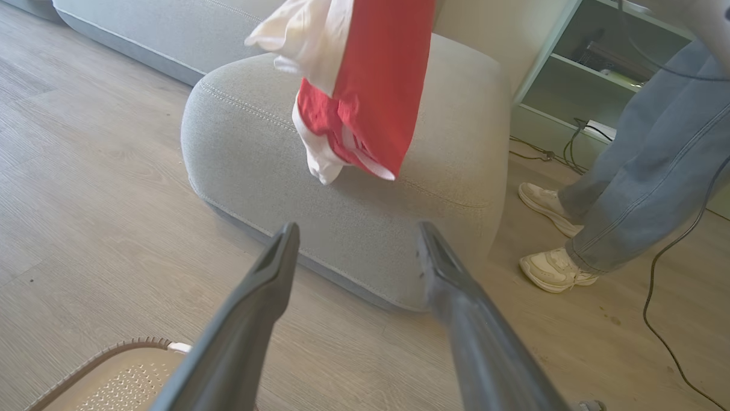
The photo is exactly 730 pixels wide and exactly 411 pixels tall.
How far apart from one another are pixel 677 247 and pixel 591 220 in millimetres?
808

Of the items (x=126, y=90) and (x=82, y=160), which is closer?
(x=82, y=160)

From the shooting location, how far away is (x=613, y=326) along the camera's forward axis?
31.16 inches

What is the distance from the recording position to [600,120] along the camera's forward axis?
4.608 ft

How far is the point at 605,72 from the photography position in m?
1.27

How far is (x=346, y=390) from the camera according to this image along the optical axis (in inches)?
20.32

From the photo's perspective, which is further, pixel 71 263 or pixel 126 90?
pixel 126 90

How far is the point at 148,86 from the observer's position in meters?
1.02

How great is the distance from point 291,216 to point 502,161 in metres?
0.40

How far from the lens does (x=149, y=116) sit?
901mm

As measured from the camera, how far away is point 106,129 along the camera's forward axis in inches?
31.98

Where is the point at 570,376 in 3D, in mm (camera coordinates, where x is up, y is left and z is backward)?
(-384, -459, -651)

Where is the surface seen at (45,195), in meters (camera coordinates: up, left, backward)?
(0.021, 0.709, -0.619)

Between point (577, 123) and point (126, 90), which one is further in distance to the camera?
point (577, 123)

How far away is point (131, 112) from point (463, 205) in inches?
40.70

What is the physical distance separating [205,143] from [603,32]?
1.61 m

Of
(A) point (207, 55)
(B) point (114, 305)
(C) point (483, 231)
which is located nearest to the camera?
(C) point (483, 231)

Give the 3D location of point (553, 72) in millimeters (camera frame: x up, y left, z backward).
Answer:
(647, -916, -1382)

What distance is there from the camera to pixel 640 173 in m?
0.66

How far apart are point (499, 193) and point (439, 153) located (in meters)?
0.12

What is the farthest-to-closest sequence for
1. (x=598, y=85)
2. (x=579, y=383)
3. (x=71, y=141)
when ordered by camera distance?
(x=598, y=85) → (x=71, y=141) → (x=579, y=383)

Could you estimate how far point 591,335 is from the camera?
2.453ft

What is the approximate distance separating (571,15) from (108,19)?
179.0cm
